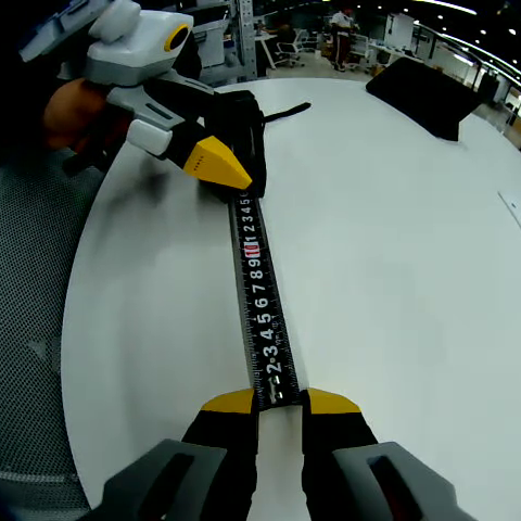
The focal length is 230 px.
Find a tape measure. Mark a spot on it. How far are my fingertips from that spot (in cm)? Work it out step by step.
Where the fingertips would meet: pixel (288, 379), depth ≈ 12.5 cm
Tape measure: pixel (268, 347), depth ≈ 11.7 cm
Ahead = object depth - fingertip depth = 11.7 - 12.5 = -0.8 cm
Right of the fingertips ≈ -1.1 cm
Down from the fingertips ≈ -2.3 cm
Straight-line distance = √(ahead² + right² + down²) = √((-0.8)² + (-1.1)² + (-2.3)²) = 2.7 cm
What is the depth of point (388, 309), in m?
0.146
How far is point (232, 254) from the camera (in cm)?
16.9
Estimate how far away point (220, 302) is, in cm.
15.2
